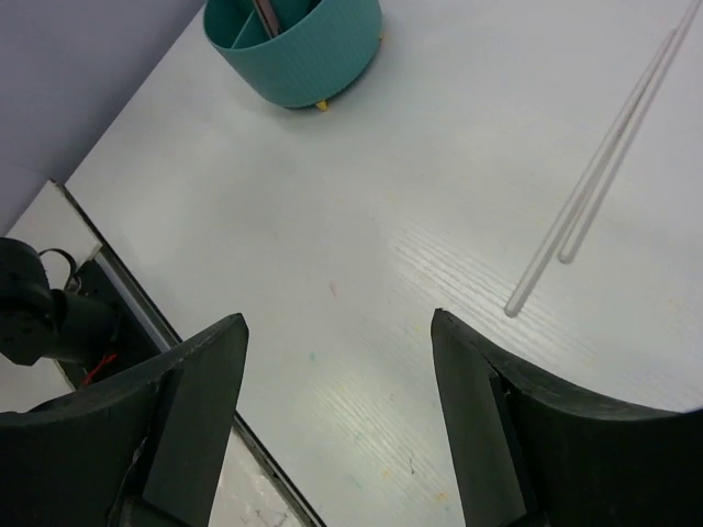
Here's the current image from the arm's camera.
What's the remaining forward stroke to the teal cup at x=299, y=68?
0.275 m

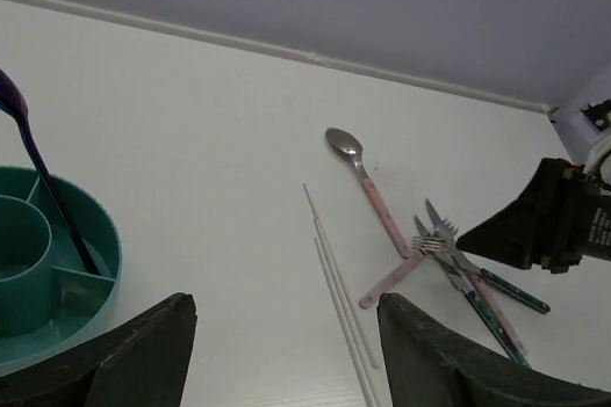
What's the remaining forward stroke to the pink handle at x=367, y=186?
0.344 m

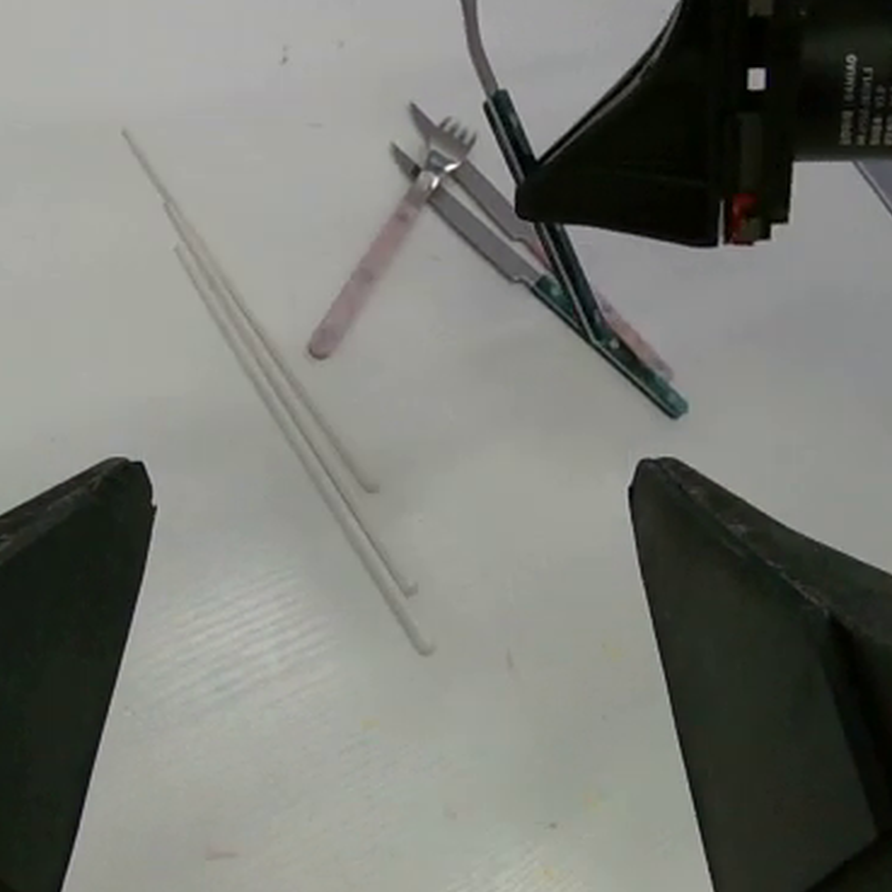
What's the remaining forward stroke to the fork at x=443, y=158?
0.377 m

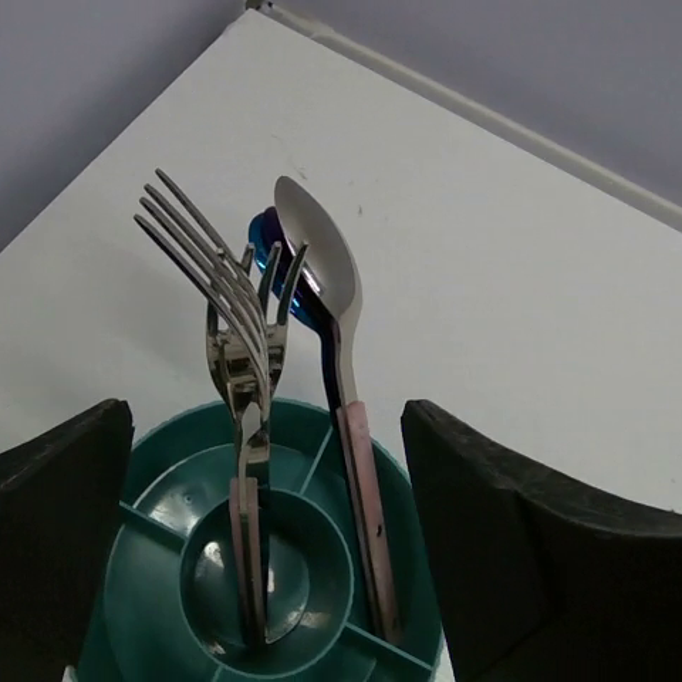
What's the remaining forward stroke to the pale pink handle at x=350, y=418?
0.039 m

